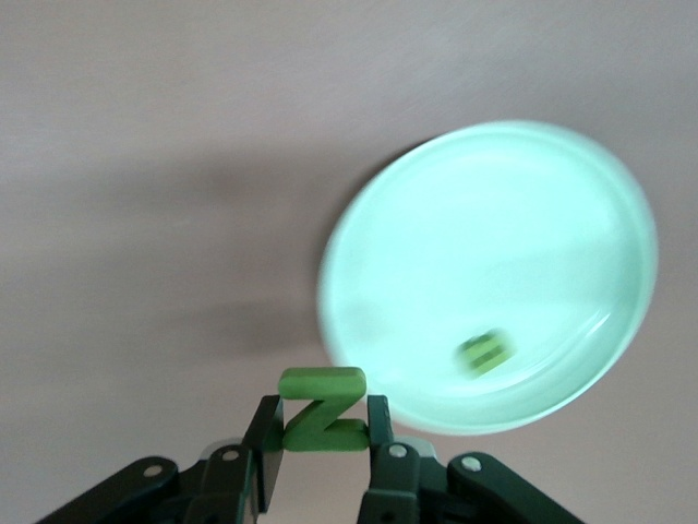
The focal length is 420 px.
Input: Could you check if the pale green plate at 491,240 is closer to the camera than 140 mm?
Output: no
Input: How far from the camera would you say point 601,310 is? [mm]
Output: Somewhere near 277 mm.
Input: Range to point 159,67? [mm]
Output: Approximately 229 mm.
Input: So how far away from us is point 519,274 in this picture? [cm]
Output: I'd estimate 27.3 cm.
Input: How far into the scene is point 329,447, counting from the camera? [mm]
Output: The depth is 147 mm.
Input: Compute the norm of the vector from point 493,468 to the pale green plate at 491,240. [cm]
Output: My estimate is 18.1 cm.
